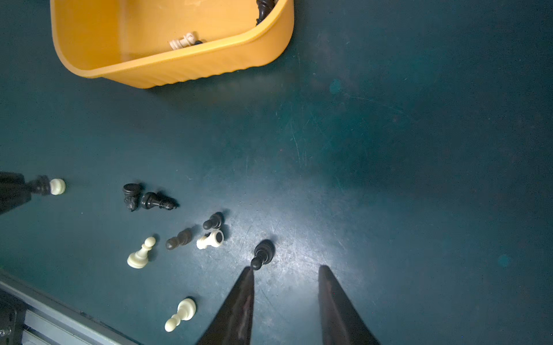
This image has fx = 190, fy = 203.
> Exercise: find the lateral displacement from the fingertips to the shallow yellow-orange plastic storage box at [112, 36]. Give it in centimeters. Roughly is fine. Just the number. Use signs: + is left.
21
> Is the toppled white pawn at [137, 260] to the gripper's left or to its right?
left
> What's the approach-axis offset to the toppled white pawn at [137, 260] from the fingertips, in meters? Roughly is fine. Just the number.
0.10
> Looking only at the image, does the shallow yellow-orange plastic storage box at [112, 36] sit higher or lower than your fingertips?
higher
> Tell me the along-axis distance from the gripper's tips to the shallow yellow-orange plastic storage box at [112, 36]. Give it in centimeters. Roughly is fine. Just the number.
21
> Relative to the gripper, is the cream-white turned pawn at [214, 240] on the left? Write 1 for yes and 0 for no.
1
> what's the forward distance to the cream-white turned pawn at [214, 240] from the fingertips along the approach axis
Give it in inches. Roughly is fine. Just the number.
4
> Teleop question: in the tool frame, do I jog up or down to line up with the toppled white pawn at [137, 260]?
down
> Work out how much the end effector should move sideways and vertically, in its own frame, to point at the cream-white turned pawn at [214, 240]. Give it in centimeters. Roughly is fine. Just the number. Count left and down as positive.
7, 7
